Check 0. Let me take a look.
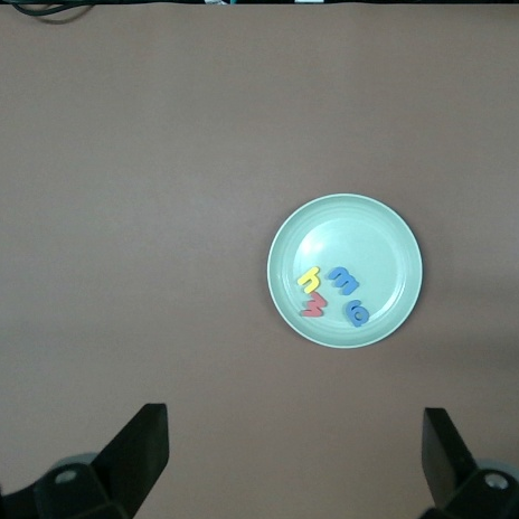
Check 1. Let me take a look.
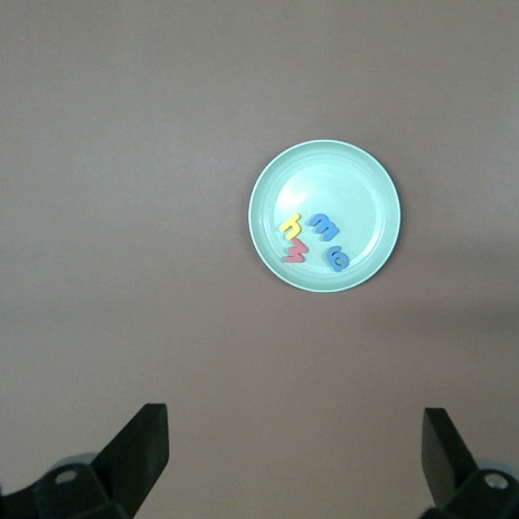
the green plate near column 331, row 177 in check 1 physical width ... 20.0 cm
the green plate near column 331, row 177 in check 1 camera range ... 58.3 cm
